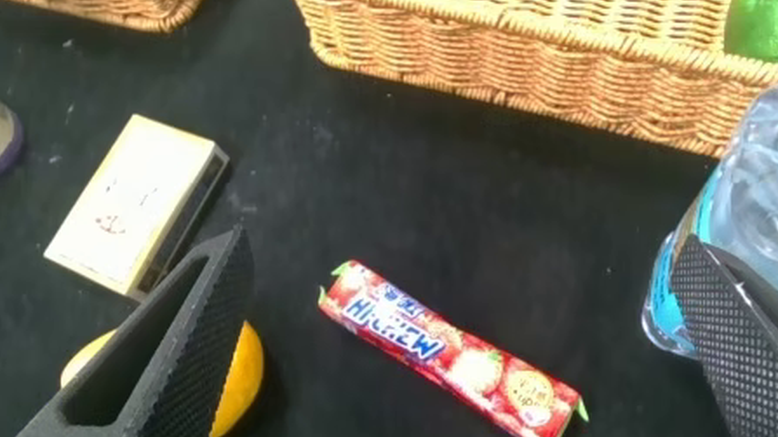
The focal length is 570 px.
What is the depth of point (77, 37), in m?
0.382
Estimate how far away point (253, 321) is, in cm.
29.4
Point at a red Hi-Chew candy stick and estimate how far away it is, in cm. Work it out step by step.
Location: (451, 356)
Edge pixels: (333, 275), (566, 428)
Size in the image = √((566 - 333)² + (428 - 275)²) = 279 px
Actual size ≈ 12.9 cm
Depth = focal length × actual size / size in the image = 570 × 12.9 / 279 = 26.4 cm
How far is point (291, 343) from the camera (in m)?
0.286
